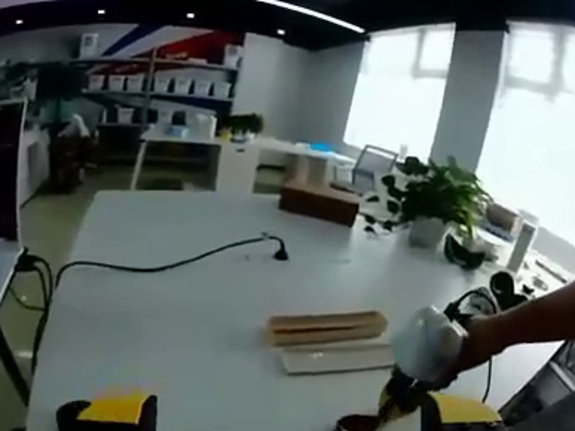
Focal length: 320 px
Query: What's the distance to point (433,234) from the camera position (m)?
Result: 1.106 m
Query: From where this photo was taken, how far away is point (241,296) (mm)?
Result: 613 mm
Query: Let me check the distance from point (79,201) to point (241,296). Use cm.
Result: 350.5 cm
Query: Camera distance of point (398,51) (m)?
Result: 3.764 m
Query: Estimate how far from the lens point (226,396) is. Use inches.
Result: 14.5 in
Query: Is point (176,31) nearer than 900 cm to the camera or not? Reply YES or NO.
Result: YES
